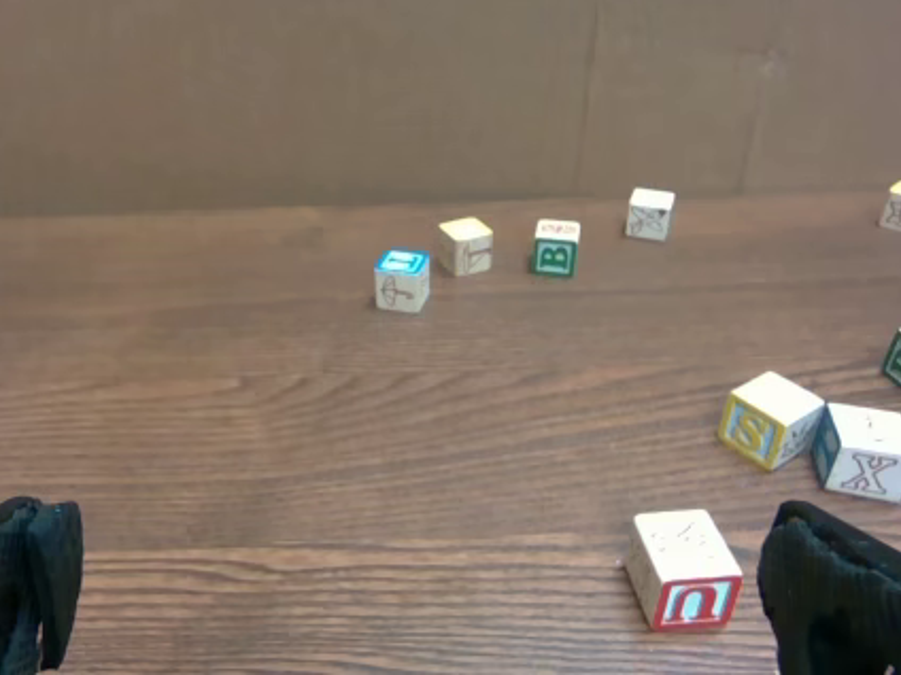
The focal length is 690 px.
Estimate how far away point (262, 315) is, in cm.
45.5
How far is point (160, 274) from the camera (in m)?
0.511
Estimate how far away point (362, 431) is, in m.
0.356
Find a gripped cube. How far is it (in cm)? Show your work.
Location: (770, 417)
Edges: (750, 456), (788, 380)
Span in the image = √((788 - 750)² + (456 - 380)²) = 85 px
Physical span ≈ 4.1 cm
Depth = focal length · physical span / span in the image = 690 · 4.1 / 85 = 33.3 cm
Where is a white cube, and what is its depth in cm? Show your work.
Location: (865, 453)
Edges: (857, 496), (875, 410)
Span in the image = √((875 - 857)² + (496 - 410)²) = 88 px
Physical span ≈ 3.9 cm
Depth = focal length · physical span / span in the image = 690 · 3.9 / 88 = 30.6 cm
